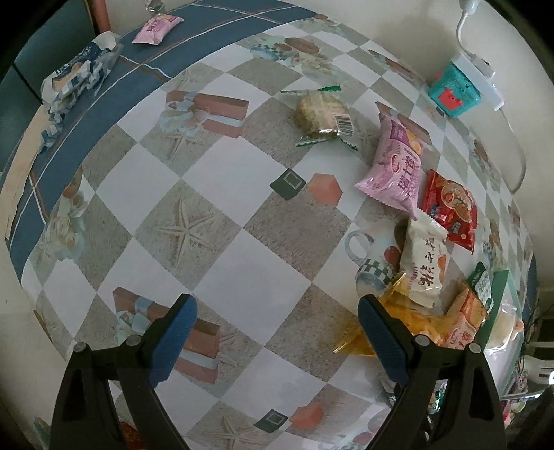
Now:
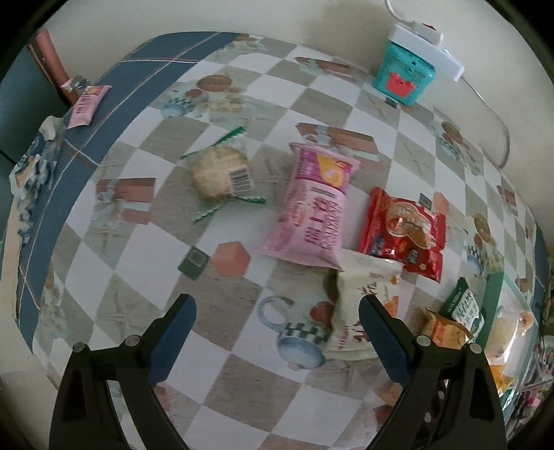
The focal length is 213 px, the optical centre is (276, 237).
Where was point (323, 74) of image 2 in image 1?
[391, 70]
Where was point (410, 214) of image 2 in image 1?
[460, 193]
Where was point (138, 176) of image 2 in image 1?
[226, 95]
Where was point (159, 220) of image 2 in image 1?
[252, 137]
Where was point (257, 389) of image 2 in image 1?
[329, 327]
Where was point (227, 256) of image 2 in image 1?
[323, 186]
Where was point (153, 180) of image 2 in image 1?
[245, 102]
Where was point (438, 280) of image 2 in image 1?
[472, 251]
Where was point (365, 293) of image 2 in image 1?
[428, 244]
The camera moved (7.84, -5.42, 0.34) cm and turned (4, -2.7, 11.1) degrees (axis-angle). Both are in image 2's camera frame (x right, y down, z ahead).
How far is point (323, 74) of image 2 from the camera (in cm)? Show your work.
Match in image 1: (391, 70)
Lens distortion: too large to triangulate
Estimated depth ≈ 24.2 cm
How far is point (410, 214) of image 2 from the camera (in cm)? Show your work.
Match in image 1: (460, 193)
Lens distortion: too large to triangulate
Estimated depth ≈ 15.0 cm
